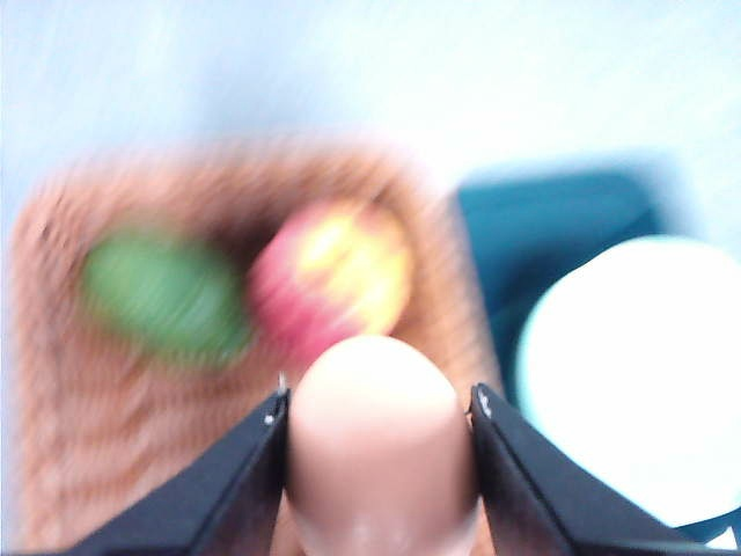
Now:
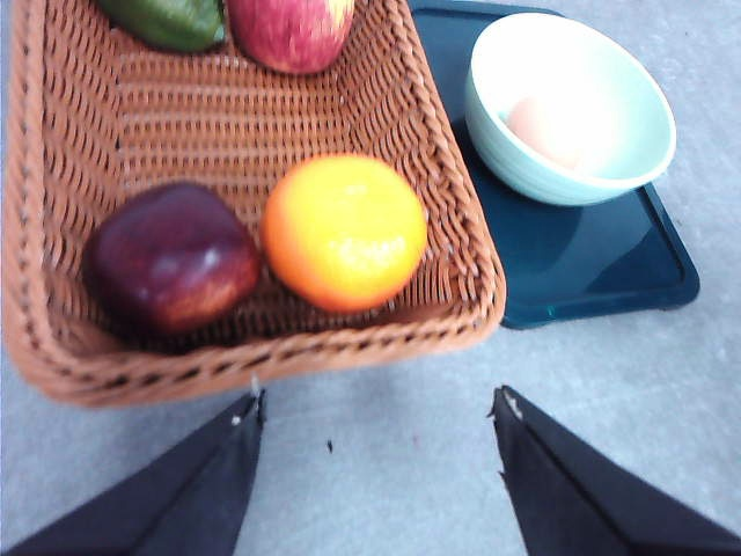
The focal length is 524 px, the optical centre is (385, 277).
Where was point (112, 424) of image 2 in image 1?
out of view
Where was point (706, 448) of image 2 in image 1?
out of view
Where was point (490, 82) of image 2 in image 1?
[557, 330]
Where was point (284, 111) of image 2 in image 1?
hidden
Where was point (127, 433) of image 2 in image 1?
out of view
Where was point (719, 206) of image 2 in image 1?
out of view
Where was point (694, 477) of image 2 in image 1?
out of view
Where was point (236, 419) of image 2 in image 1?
on the gripper
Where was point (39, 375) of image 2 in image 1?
out of view
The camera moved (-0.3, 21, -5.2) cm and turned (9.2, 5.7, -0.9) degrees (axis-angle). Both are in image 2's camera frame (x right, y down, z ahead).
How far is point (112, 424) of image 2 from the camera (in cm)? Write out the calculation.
Same point in image 1: out of view, so can't triangulate
Depth by eye: about 22.9 cm
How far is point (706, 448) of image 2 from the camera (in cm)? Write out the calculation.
Same point in image 1: out of view, so can't triangulate
Depth by eye: about 30.9 cm
